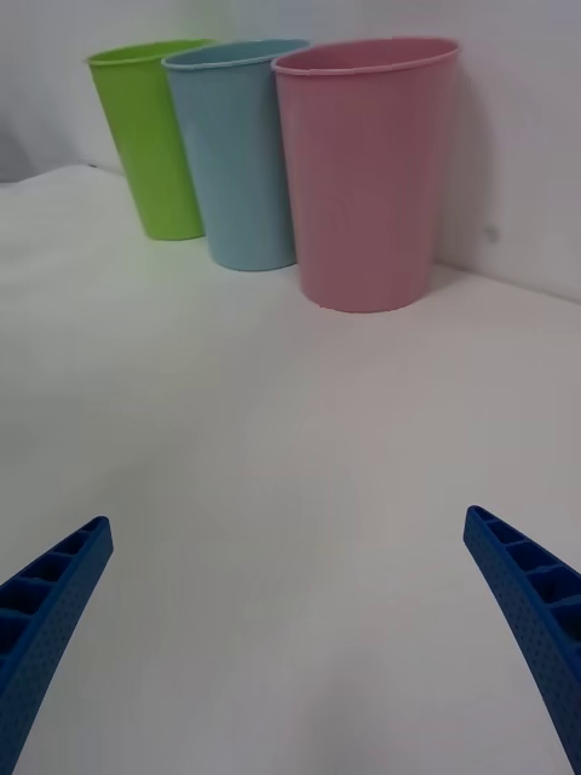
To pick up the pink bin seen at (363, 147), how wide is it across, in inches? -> 5.5in.
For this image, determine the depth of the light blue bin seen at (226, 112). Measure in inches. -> 18.6in.
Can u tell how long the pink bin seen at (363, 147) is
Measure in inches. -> 10.5in.
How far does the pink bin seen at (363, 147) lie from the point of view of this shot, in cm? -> 39.3cm.
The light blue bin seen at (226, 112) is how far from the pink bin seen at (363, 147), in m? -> 0.166m.
